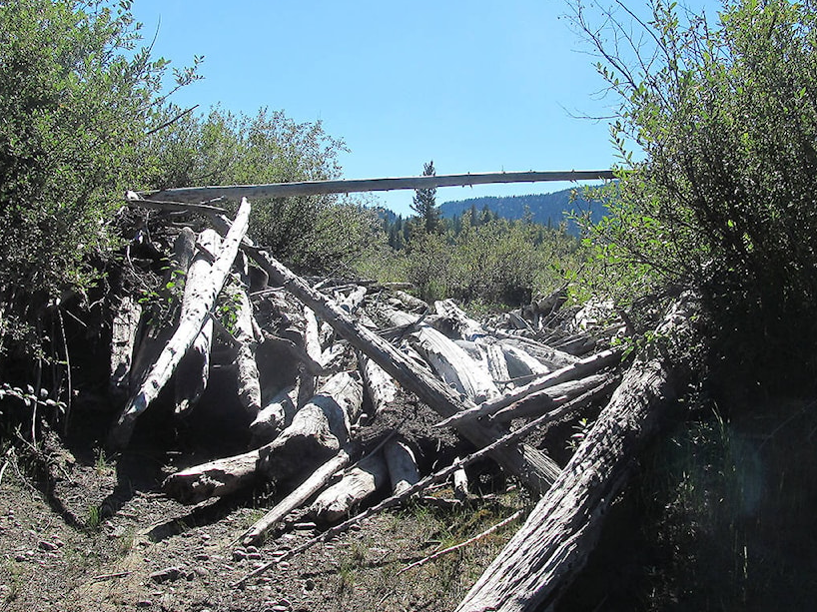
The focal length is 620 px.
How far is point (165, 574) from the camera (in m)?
3.79
